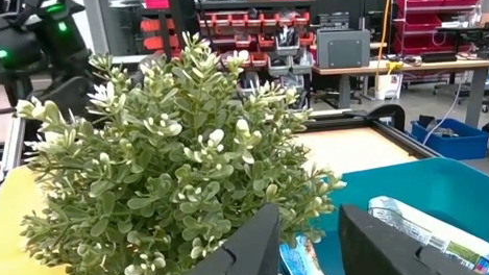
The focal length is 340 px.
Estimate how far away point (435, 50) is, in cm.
290.4
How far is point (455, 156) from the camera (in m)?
2.340
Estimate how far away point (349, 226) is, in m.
0.093
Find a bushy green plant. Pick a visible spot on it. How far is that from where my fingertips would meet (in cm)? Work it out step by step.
Where the fingertips would meet: at (309, 215), depth ≈ 10.9 cm
Bushy green plant: at (157, 177), depth ≈ 16.3 cm
Ahead = object depth - fingertip depth = 16.3 - 10.9 = 5.4 cm
Right of the fingertips ≈ -6.8 cm
Down from the fingertips ≈ -0.9 cm
Straight-line distance = sqrt(ahead^2 + right^2 + down^2) = sqrt(5.4^2 + (-6.8)^2 + (-0.9)^2) = 8.7 cm
